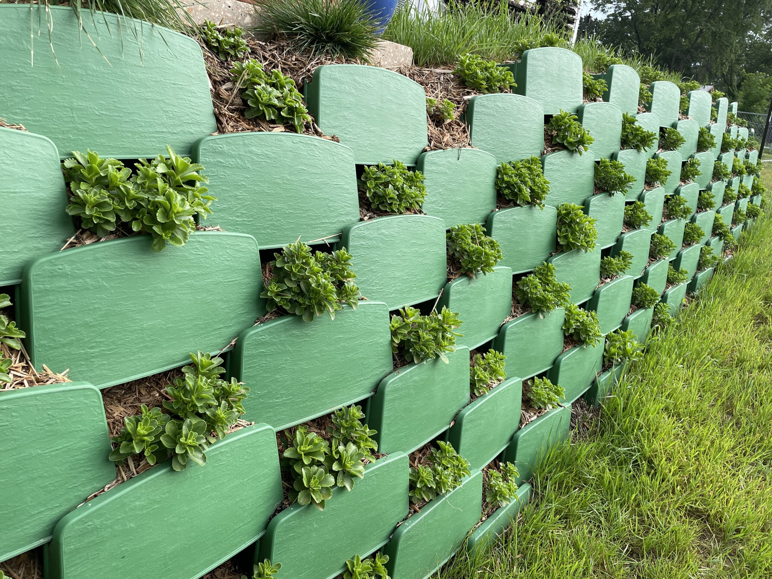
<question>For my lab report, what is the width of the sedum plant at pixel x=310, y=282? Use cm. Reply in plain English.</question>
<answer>Around 15.7 centimetres, I'd say.</answer>
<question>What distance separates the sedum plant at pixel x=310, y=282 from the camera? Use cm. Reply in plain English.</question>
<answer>Looks like 113.3 centimetres.</answer>
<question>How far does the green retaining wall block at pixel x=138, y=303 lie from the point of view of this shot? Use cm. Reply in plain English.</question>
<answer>Around 97.0 centimetres.</answer>
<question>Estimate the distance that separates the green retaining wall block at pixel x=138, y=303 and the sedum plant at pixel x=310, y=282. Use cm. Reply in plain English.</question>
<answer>Looks like 28.6 centimetres.</answer>
